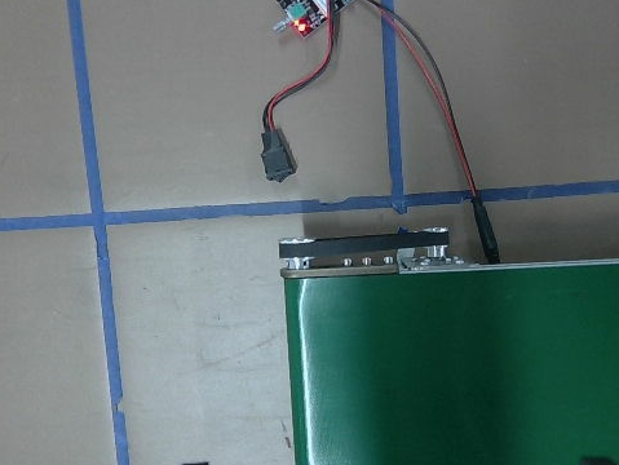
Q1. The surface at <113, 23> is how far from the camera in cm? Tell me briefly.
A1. That's 47.7 cm.

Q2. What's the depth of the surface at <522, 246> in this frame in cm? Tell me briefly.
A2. It's about 47.0 cm away.

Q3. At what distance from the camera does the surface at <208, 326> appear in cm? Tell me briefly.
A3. Roughly 48.9 cm.

